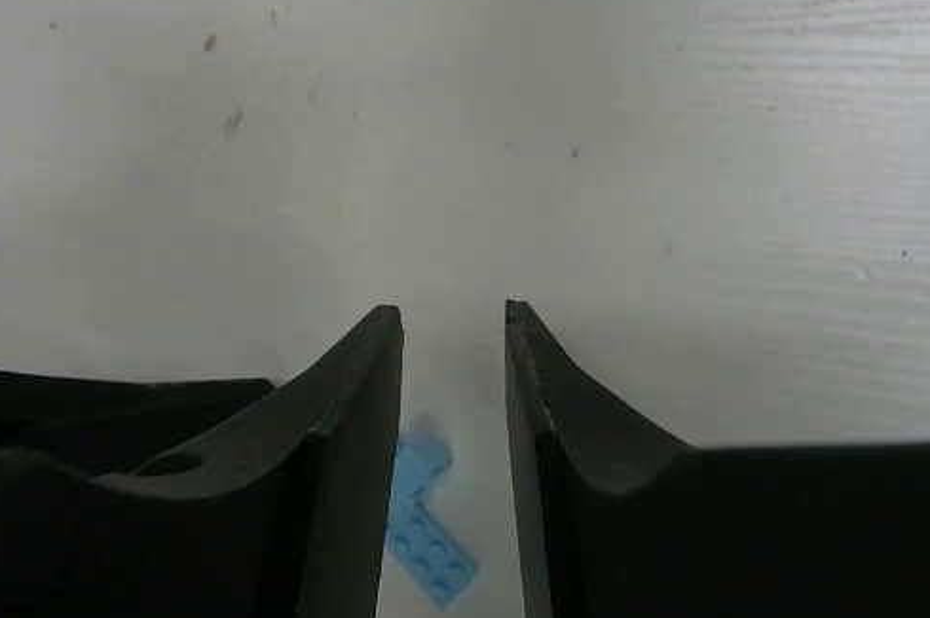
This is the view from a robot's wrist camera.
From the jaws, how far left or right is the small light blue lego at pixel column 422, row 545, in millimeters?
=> left: 10
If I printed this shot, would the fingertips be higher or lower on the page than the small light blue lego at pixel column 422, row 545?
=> higher
